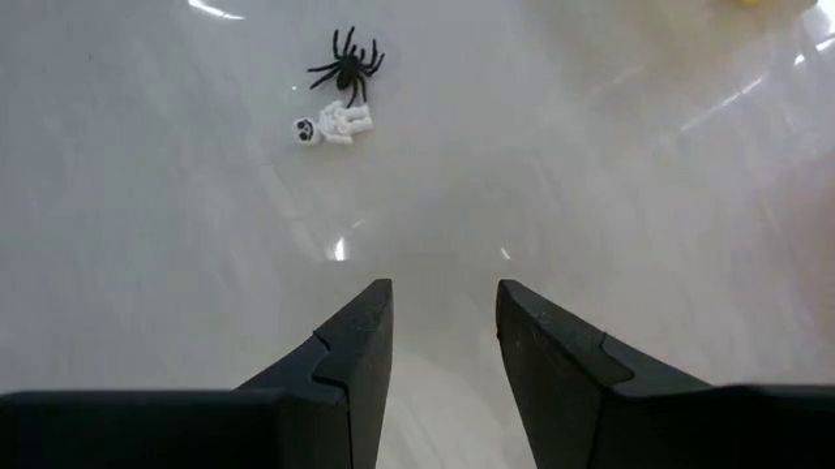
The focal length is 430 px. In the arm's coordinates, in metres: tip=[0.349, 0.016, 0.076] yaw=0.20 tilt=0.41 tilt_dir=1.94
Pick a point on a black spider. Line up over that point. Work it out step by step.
Black spider: at (346, 60)
Spot straight below the gripper: (453, 284)
Error right in the picture: about -0.047 m
Error up in the picture: about 0.100 m
Picture right, in the arm's axes = (cos(yaw), sin(yaw)) = (cos(0.20), sin(0.20)) = (0.980, 0.199)
Picture up, in the arm's axes = (-sin(yaw), cos(yaw)) = (-0.199, 0.980)
Move = error right * picture right + error up * picture up = -0.047 * (0.980, 0.199) + 0.100 * (-0.199, 0.980) = (-0.066, 0.089) m
New position = tip + move = (0.349, 0.016) + (-0.066, 0.089) = (0.283, 0.105) m
Length of the move = sqrt((-0.066)^2 + 0.089^2) = 0.111 m
Lined up before the move (within 0.02 m)? 0.111 >= 0.02, so no
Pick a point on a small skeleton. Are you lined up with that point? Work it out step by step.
Small skeleton: at (333, 125)
Spot straight below the gripper: (453, 284)
Error right in the picture: about -0.051 m
Error up in the picture: about 0.069 m
Picture right, in the arm's axes = (cos(yaw), sin(yaw)) = (cos(0.20), sin(0.20)) = (0.980, 0.199)
Picture up, in the arm's axes = (-sin(yaw), cos(yaw)) = (-0.199, 0.980)
Move = error right * picture right + error up * picture up = -0.051 * (0.980, 0.199) + 0.069 * (-0.199, 0.980) = (-0.064, 0.057) m
New position = tip + move = (0.349, 0.016) + (-0.064, 0.057) = (0.285, 0.073) m
Length of the move = sqrt((-0.064)^2 + 0.057^2) = 0.086 m
Lined up (within 0.02 m)? 0.086 >= 0.02, so no
